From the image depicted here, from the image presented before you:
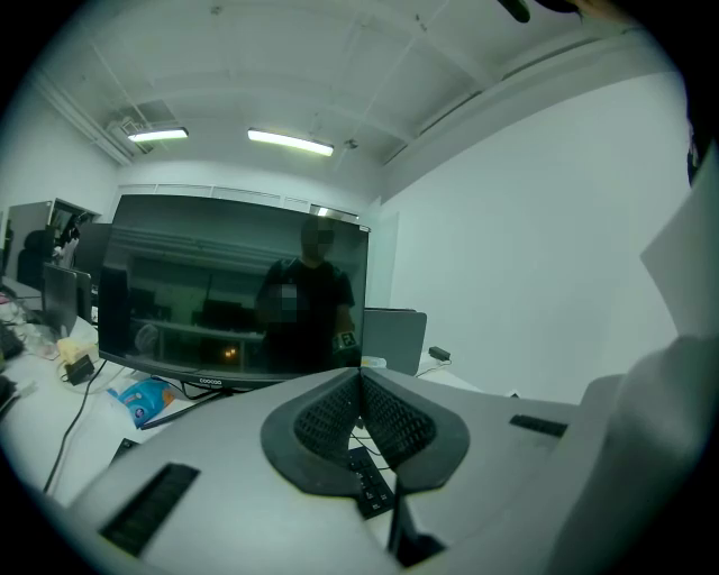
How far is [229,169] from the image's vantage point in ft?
7.889

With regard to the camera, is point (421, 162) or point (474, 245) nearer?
point (474, 245)

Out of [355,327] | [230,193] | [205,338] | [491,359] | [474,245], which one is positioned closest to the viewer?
[205,338]

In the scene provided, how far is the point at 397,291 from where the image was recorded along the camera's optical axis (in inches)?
98.89

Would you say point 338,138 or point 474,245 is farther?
point 338,138

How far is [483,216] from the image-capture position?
1.368m

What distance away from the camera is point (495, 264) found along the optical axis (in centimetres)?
126.3

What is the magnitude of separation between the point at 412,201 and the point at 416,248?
79.2 cm

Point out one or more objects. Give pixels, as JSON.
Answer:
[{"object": "white ceiling", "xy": [393, 56]}]

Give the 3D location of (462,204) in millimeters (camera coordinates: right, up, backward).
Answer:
(1119, 895, -1593)

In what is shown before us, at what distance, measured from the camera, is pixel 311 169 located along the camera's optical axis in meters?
3.072

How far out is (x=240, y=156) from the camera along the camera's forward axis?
2456 mm

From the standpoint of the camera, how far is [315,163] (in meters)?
3.088

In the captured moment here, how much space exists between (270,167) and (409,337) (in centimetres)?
385.7

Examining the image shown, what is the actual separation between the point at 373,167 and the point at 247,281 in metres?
4.419

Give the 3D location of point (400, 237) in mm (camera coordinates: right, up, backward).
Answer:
(635, 769, -2567)

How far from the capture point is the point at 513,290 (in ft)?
3.619

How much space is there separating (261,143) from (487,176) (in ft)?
13.099
